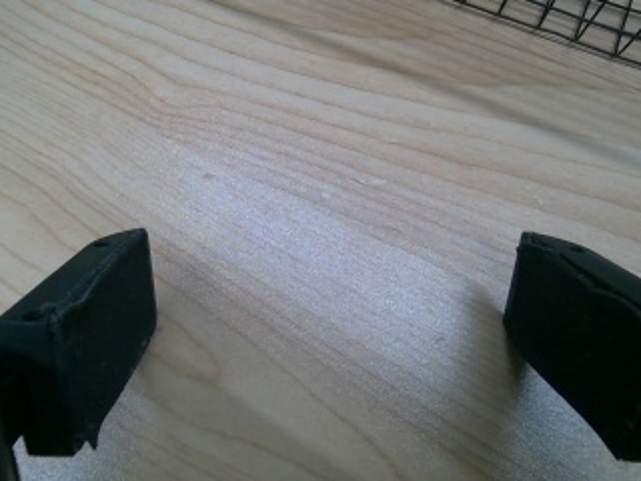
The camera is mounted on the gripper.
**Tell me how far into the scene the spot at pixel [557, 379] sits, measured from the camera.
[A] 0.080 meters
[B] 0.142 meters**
[A]

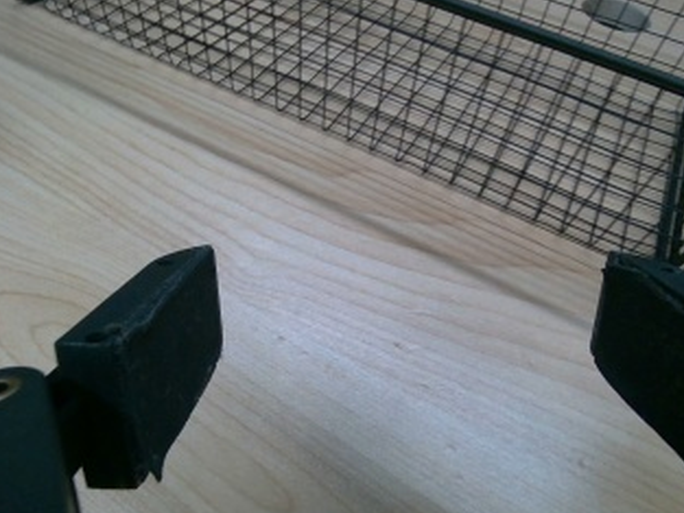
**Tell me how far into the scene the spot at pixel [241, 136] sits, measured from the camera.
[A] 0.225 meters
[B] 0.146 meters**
[A]

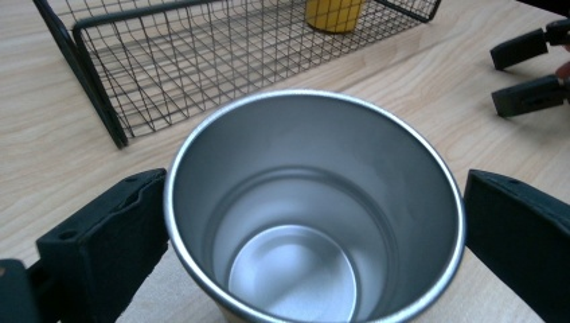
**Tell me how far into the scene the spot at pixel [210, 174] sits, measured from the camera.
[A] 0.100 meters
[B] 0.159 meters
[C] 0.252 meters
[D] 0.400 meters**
[A]

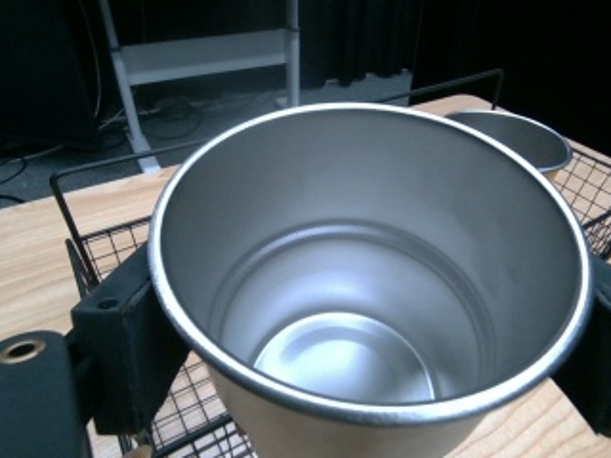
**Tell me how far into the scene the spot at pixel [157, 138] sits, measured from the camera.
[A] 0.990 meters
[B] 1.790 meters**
[B]

